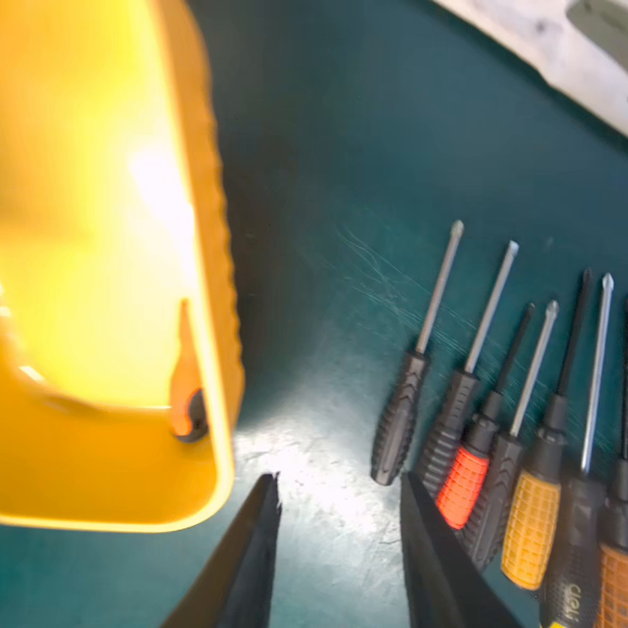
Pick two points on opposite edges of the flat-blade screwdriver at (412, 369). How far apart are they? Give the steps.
True size ≈ 14.6 cm
Edge pixels: (380, 483), (454, 222)
Size in the image = sqrt((454 - 380)^2 + (483 - 222)^2) = 271 px
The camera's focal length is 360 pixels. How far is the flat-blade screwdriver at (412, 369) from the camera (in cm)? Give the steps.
Distance from the camera = focal length * true size / size in the image = 360 * 14.6 / 271 = 19.4 cm
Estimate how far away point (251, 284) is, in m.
0.221
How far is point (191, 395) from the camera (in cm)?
19.1
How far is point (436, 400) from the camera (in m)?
0.208
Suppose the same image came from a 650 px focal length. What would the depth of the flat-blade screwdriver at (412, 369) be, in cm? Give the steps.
Distance from the camera = focal length * true size / size in the image = 650 * 14.6 / 271 = 35.0 cm
